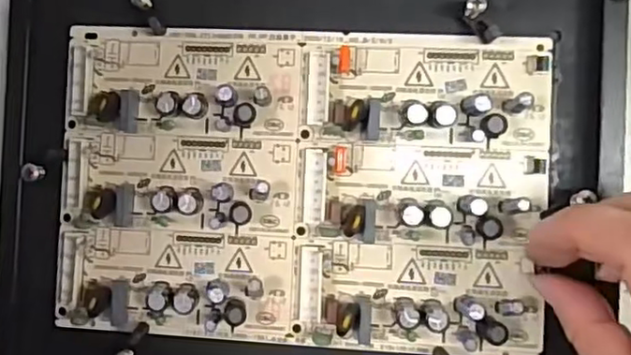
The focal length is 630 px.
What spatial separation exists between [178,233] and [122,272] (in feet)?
0.10

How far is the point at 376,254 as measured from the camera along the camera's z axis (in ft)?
0.92

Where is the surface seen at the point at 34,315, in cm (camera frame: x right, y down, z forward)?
(-12.6, 6.2, 27.1)

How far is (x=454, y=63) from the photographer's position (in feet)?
0.91

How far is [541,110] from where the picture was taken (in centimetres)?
28.0

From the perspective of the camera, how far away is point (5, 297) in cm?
26.7

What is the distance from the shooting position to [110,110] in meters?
0.26

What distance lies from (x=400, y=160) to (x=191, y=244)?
0.10m

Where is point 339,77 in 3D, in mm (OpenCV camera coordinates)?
(10, -44, 276)

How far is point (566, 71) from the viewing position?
0.28 m

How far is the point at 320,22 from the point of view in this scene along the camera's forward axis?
275 mm

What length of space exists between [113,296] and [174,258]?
0.100 ft

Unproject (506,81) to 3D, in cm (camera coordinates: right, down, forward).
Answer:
(8.0, -4.1, 27.8)

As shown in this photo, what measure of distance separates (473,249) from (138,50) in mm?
170

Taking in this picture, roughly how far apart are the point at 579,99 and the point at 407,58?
73 mm

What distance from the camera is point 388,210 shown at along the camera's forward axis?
27.9 centimetres

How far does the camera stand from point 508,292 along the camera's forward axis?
28.1cm

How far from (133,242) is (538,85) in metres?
0.19
